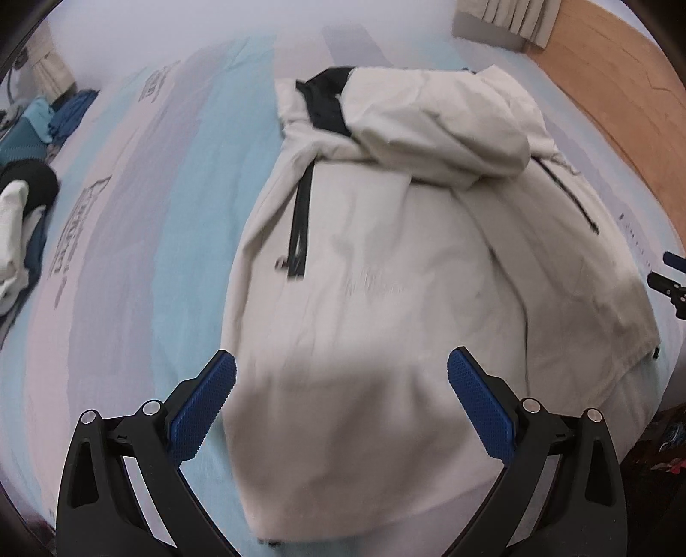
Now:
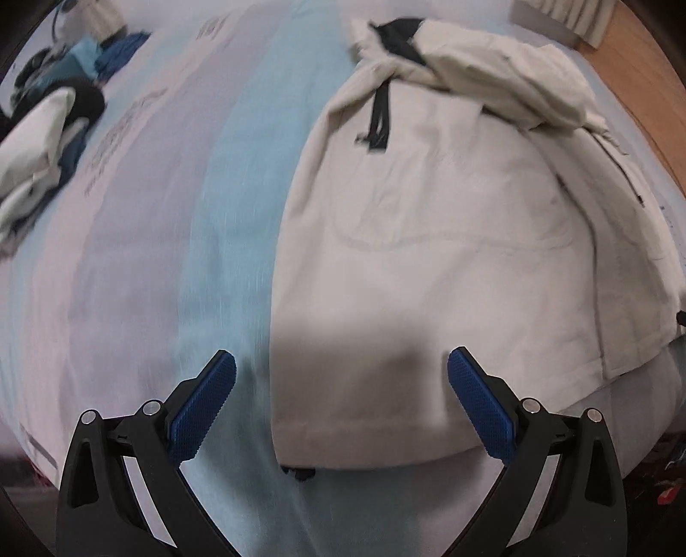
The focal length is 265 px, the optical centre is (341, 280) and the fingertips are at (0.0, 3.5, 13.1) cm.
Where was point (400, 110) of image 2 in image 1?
[320, 213]
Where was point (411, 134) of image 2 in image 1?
[328, 249]
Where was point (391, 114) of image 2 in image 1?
[310, 222]
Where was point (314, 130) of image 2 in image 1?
[236, 258]
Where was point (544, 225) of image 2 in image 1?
[467, 325]
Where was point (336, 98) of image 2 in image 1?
[255, 217]
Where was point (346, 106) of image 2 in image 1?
[265, 224]
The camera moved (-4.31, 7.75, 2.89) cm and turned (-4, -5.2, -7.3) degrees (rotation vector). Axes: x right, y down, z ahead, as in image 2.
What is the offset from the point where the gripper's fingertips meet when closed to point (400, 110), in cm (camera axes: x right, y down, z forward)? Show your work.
In image 1: (320, 213)
Lens distortion: too large to triangulate
Depth ≈ 19.1 cm
Right of the camera ≈ 5.1 cm
Down from the camera ≈ -14.8 cm
Offset = (right, down, depth) - fingertips = (5.1, -14.8, 19.1) - (0.0, 3.5, 13.1) = (5.1, -18.3, 6.0) cm
Between the fingers? no
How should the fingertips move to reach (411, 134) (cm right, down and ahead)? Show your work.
In image 1: (328, 249)
Lens distortion: too large to triangulate
Depth ≈ 18.3 cm
Right of the camera ≈ 5.6 cm
Down from the camera ≈ -11.7 cm
Offset = (right, down, depth) - fingertips = (5.6, -11.7, 18.3) - (0.0, 3.5, 13.1) = (5.6, -15.2, 5.2) cm
Between the fingers? no
